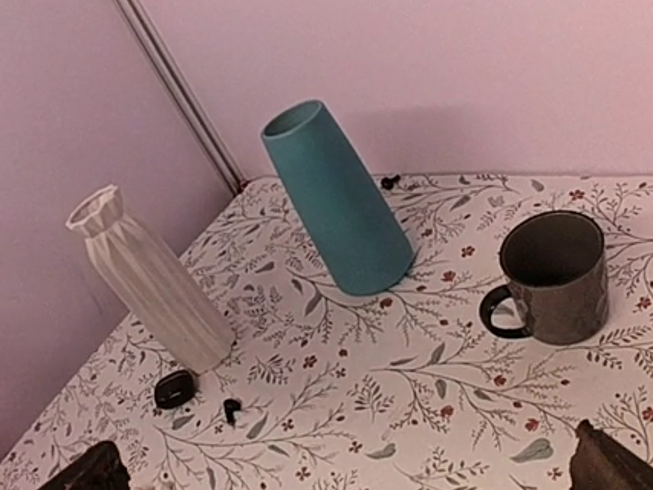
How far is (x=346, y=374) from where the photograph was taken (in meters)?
0.520

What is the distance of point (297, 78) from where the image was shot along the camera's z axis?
2.423 feet

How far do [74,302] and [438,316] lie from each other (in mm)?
606

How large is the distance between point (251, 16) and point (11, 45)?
1.288 ft

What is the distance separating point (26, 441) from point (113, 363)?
19.0 cm

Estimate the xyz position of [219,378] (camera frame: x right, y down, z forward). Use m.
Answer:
(-0.126, 0.159, 0.596)

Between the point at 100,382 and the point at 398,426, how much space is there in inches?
18.38

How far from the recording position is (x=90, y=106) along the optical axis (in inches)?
31.42

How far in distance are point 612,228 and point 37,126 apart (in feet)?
2.679

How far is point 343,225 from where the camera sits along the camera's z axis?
0.535 m

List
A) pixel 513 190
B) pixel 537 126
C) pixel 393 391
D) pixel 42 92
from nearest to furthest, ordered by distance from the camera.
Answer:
pixel 393 391
pixel 537 126
pixel 513 190
pixel 42 92

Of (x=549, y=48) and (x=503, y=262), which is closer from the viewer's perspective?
(x=503, y=262)

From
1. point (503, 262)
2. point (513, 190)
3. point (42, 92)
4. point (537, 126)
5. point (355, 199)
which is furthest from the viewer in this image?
point (42, 92)

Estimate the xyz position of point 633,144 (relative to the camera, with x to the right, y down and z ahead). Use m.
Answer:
(0.345, -0.108, 0.508)

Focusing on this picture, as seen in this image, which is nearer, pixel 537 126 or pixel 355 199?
pixel 355 199

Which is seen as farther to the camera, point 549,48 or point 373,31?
point 373,31

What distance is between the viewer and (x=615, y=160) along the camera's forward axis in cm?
53.5

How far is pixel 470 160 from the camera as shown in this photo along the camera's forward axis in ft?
2.189

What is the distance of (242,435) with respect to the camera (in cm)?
51.4

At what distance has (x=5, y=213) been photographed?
2.319 ft

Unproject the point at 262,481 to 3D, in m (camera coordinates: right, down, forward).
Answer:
(-0.061, 0.224, 0.459)

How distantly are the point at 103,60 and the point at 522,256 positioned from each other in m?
0.741

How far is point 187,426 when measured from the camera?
557 mm
